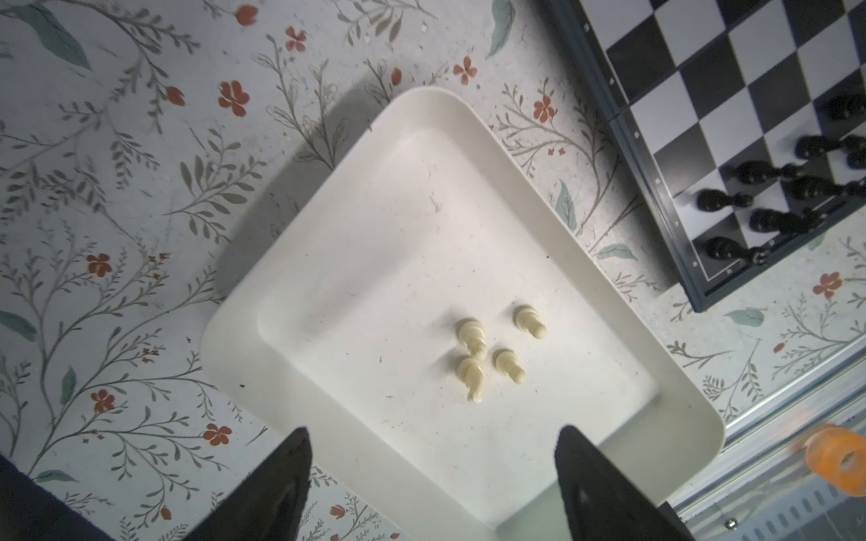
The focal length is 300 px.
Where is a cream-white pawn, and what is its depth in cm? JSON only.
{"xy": [527, 320], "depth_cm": 19.1}
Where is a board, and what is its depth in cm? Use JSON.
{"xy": [714, 80], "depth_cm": 15.7}
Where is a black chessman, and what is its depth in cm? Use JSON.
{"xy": [723, 249], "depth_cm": 17.2}
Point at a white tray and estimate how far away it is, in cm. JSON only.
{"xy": [428, 239], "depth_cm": 18.7}
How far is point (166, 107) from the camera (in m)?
0.168
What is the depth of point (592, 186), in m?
0.186
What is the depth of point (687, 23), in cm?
15.1
